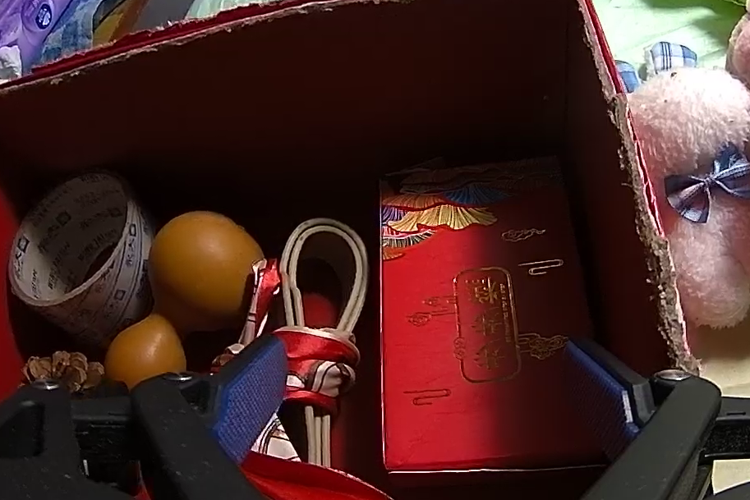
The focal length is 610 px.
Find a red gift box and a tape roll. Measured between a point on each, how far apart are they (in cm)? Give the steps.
Red gift box: pixel (477, 302), depth: about 22.9 cm
Tape roll: pixel (77, 262), depth: about 31.3 cm
Offset across the image: about 22.3 cm
Depth offset = 31.3 - 22.9 = 8.4 cm
Straight-line distance = sqrt(offset across the image^2 + depth offset^2) = sqrt(22.3^2 + 8.4^2) = 23.8 cm
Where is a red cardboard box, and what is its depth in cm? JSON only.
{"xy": [636, 197], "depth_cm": 14.9}
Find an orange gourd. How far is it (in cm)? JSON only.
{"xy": [201, 262], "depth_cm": 25.0}
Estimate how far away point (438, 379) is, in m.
0.213
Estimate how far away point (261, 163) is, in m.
0.284
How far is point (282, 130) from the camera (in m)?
0.266
